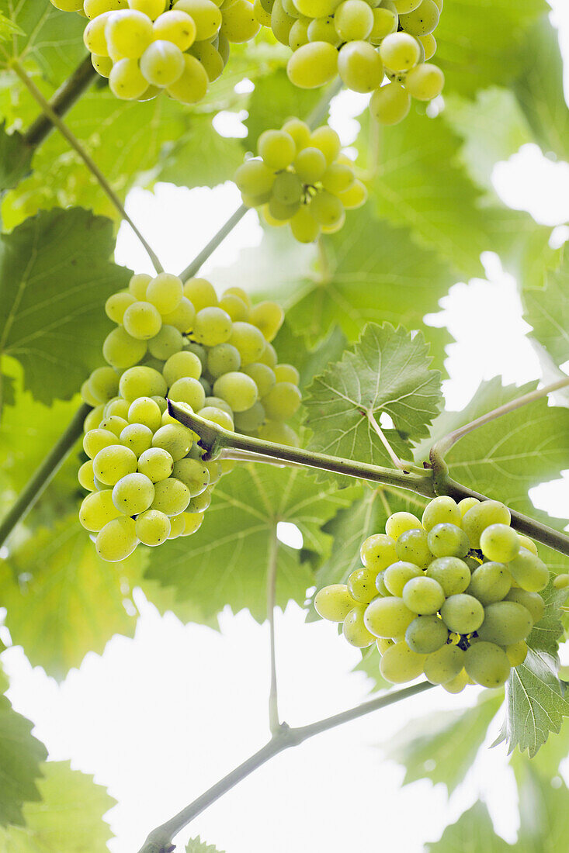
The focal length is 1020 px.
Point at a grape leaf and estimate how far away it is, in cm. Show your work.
Pixel: (251, 542)
Opposite edges: (177, 591), (351, 488)
Span in the image = √((351 − 177)² + (591 − 488)²) = 202 px
True span ≈ 10.8 cm
Distance from the camera = focal length × true span / span in the image = 1020 × 10.8 / 202 = 54.5 cm
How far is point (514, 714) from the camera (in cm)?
38.4
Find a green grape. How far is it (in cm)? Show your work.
Pixel: (506, 623)
Opposite edges: (477, 630), (531, 616)
Span in the image = √((531 − 477)² + (630 − 616)²) = 56 px
True span ≈ 1.8 cm
Distance from the camera = focal length × true span / span in the image = 1020 × 1.8 / 56 = 32.8 cm
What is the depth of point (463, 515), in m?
0.365
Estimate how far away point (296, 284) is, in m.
0.691
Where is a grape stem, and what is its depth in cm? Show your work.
Pixel: (84, 157)
Opposite edges: (12, 60), (162, 271)
Span in the image = √((162 − 12)² + (271 − 60)²) = 259 px
True span ≈ 13.2 cm
Distance from the camera = focal length × true span / span in the image = 1020 × 13.2 / 259 = 52.0 cm
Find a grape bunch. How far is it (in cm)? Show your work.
Pixel: (184, 373)
Opposite edges: (104, 557), (230, 288)
Span in the image = √((230 − 104)² + (557 − 288)²) = 297 px
True span ≈ 12.6 cm
Distance from the camera = focal length × true span / span in the image = 1020 × 12.6 / 297 = 43.3 cm
